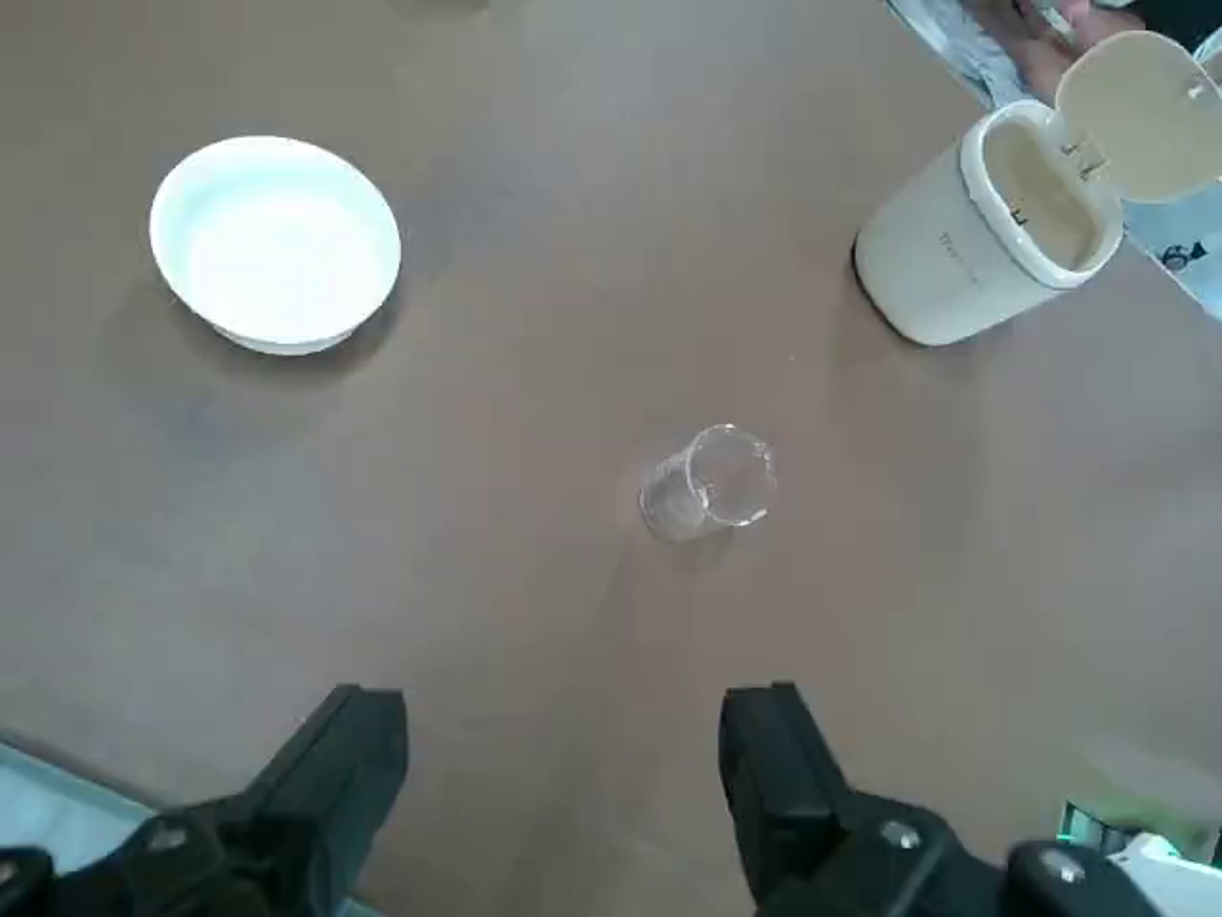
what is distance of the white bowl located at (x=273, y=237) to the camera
0.403 metres
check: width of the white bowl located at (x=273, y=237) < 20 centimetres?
Yep
